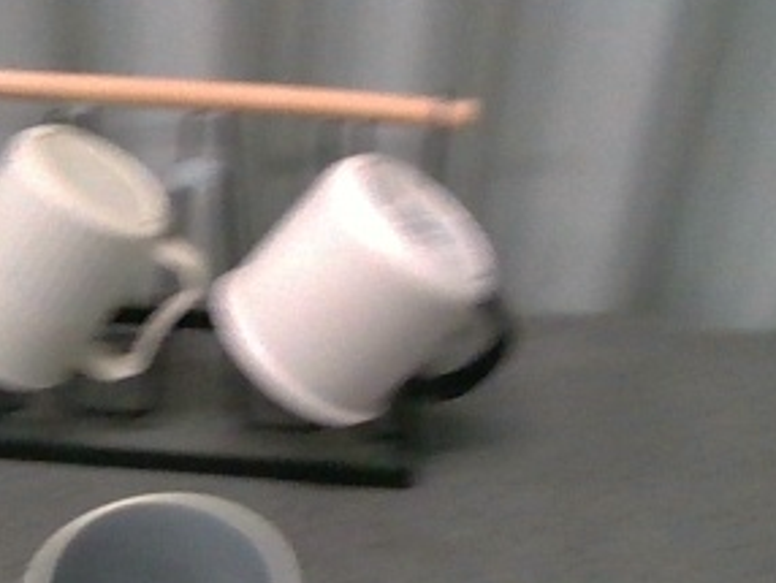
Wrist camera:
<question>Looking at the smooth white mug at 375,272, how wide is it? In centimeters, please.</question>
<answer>12.1 cm</answer>
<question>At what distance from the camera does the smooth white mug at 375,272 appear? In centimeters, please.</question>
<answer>43.9 cm</answer>
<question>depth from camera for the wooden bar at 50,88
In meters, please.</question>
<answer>0.512 m</answer>
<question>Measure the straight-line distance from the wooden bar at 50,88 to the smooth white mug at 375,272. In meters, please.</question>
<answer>0.184 m</answer>
